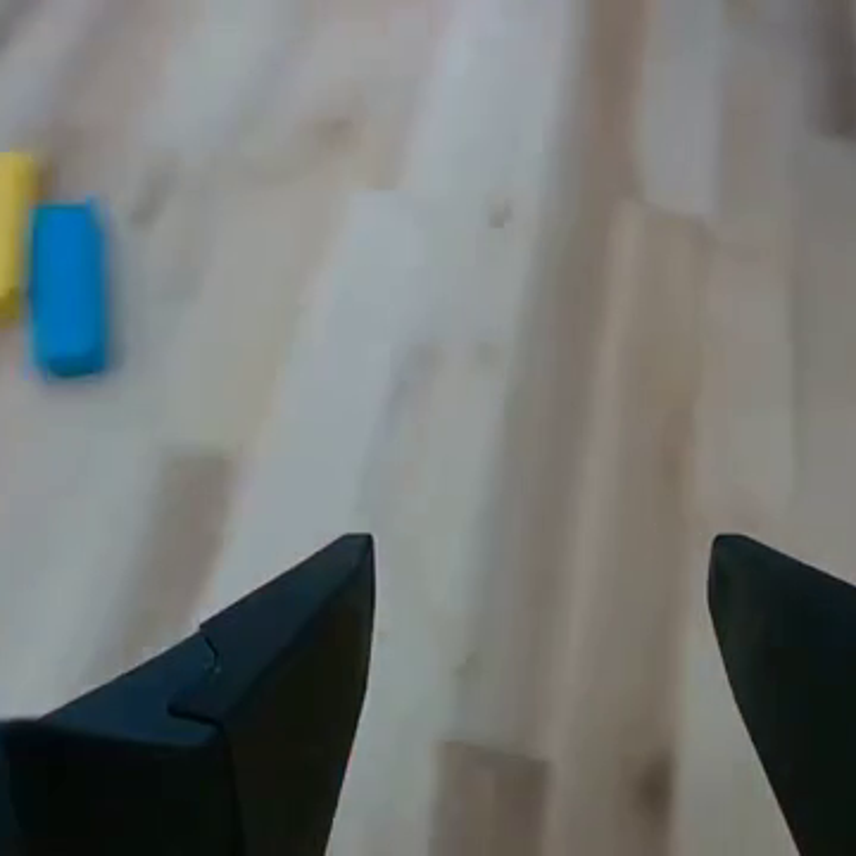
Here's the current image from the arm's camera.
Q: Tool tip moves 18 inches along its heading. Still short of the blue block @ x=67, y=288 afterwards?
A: No.
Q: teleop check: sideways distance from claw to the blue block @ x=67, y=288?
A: 6.7 inches left.
